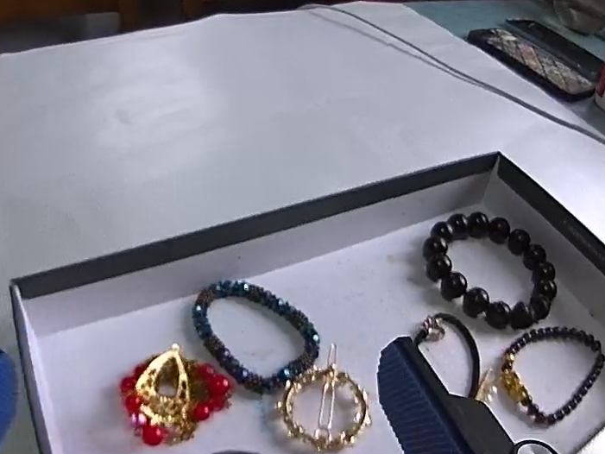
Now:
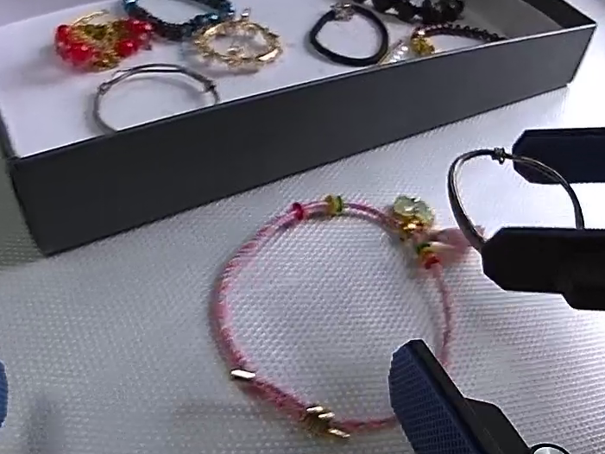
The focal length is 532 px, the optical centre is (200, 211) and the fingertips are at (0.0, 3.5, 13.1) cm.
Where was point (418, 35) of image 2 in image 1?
[509, 364]
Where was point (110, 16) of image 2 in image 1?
[182, 357]
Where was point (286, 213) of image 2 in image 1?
out of view
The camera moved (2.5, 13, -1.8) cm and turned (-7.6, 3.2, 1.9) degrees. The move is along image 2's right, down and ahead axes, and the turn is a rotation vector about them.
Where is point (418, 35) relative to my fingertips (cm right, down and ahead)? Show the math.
Match in image 1: (509, 364)
Lens distortion: too large to triangulate
Depth ≈ 24.9 cm
Right of the camera ≈ 11.3 cm
Down from the camera ≈ -9.1 cm
Offset = (right, down, depth) - fingertips = (11.3, -9.1, 24.9) - (0.0, 3.5, 13.1) = (11.3, -12.6, 11.8) cm
Is that point where the fingertips would close? no
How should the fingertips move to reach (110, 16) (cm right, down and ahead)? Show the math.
Match in image 1: (182, 357)
Lens distortion: noticeable, but triangulation still works here
Without the rotation = (182, 357) rotated by (7.6, -3.2, -1.9) degrees = (157, 285)
Disparity in y = 285 - 16 = 269 px
Pixels from centre = 285 - 211 = 74 px
Depth = (focal length × move down - pixels from centre × move ahead) / disparity = (532 × 13 - 74 × (-1.8)) / 269 = (6916 - (-133.2)) / 269 = 7049.2 / 269 = 26.2 cm
Right of the camera ≈ -4.7 cm
Down from the camera ≈ -10.1 cm
Offset = (right, down, depth) - fingertips = (-4.7, -10.1, 26.2) - (0.0, 3.5, 13.1) = (-4.7, -13.6, 13.1) cm
Is that point where the fingertips would close? no
